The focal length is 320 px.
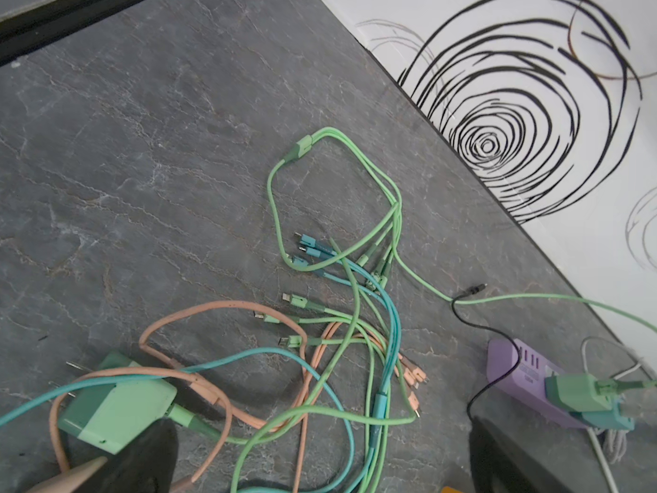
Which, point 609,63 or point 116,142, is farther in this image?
point 609,63

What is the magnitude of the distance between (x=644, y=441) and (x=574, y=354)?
206 millimetres

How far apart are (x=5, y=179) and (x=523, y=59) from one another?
0.526m

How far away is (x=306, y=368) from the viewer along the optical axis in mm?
249

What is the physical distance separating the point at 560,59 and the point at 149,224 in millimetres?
483

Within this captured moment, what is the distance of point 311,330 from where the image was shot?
274 mm

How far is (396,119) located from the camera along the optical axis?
0.418 metres

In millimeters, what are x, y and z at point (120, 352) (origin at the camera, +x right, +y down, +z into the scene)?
(-135, 64, 201)

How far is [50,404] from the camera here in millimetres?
178

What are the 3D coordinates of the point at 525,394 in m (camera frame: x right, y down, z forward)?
(0.221, 0.155, 0.356)

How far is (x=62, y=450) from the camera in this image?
17.3 centimetres

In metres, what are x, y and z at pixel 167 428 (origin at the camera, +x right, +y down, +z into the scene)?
(-0.045, 0.047, 0.087)

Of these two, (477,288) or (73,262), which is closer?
(73,262)

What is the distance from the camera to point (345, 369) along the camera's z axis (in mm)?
280

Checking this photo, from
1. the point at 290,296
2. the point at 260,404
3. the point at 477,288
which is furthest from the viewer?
the point at 477,288

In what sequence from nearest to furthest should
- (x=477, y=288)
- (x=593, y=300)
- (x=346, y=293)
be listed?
(x=346, y=293) → (x=477, y=288) → (x=593, y=300)

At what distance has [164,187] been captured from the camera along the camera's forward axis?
0.244m

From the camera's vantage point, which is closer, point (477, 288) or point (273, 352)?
point (273, 352)

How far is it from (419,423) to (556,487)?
10.48 inches

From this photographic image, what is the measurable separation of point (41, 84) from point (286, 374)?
0.875 ft

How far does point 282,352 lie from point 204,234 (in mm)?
106

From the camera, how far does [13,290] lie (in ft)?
0.601

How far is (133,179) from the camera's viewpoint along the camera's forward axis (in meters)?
0.234
